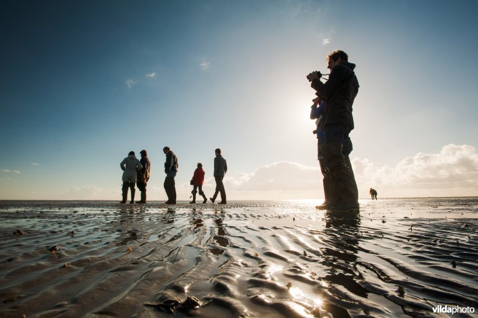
1 foot wide hole, the dark jacket seen at (338, 94) pass or not
A. No
B. Yes
Answer: A. No
Could you tell me how long the silhouetted man standing seen at (338, 127) is in the real world?
A. 6 feet
B. 3 feet
Answer: A. 6 feet
Could you tell me how long the rubber boot seen at (340, 179) is in the real world?
A. 5 feet
B. 3 feet
C. 2 feet
D. 1 foot
Answer: B. 3 feet
please estimate depth for the silhouetted man standing seen at (338, 127)
A. 6 feet
B. 11 feet
C. 3 feet
D. 22 feet
Answer: B. 11 feet
